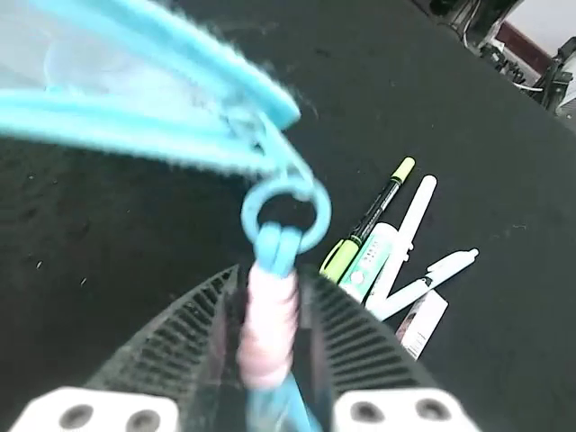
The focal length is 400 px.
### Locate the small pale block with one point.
(x=421, y=323)

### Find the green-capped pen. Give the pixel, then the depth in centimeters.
(x=369, y=221), 30 centimetres

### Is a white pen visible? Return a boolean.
True

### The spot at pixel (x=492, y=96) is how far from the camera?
Approx. 38 centimetres.

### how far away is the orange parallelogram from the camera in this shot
Not found.

